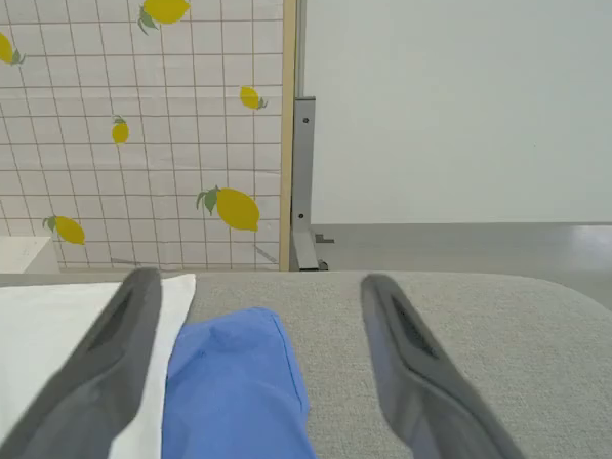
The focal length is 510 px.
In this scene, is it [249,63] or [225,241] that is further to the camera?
[225,241]

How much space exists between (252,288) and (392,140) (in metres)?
0.718

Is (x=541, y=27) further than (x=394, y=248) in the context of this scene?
No

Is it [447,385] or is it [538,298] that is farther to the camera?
[538,298]

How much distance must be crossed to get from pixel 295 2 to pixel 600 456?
715 mm

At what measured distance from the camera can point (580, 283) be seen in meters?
1.161

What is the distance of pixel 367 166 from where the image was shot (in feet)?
3.647

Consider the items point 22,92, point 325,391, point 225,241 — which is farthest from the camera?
point 225,241

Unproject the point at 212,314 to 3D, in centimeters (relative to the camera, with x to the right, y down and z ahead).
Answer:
(-7.6, 6.9, 40.2)

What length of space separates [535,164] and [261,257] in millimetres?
620

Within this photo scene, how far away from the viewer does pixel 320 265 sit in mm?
1045

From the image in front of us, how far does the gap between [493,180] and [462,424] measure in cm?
115.0

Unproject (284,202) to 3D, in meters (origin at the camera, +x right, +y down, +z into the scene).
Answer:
(-0.042, -0.050, 0.952)

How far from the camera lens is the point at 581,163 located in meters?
1.149

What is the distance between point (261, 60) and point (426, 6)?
35.4cm

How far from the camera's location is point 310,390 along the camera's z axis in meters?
0.332

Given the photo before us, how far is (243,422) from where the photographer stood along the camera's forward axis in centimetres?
28.6

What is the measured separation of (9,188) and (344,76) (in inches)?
26.97

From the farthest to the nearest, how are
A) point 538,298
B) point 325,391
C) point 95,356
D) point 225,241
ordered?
point 225,241
point 538,298
point 325,391
point 95,356

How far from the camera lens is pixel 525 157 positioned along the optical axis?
113.1cm

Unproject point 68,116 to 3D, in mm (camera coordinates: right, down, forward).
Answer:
(-417, -200, 844)

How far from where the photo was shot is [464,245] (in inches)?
50.89

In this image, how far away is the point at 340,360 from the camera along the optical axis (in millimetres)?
362
